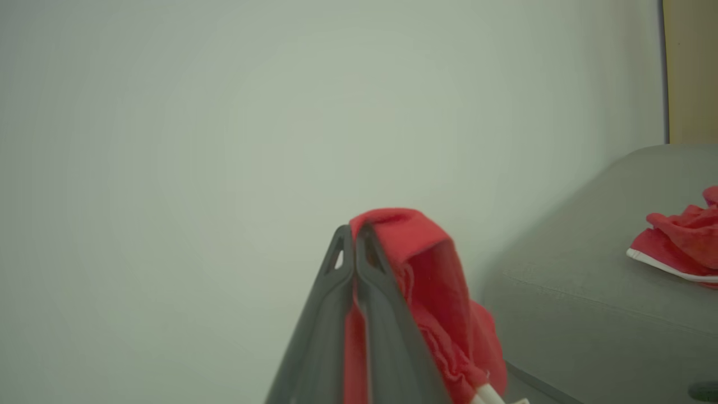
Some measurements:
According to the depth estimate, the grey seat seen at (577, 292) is 0.460 meters from the camera.
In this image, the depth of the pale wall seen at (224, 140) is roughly 0.398 meters.
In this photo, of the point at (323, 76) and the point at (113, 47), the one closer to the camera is the point at (113, 47).
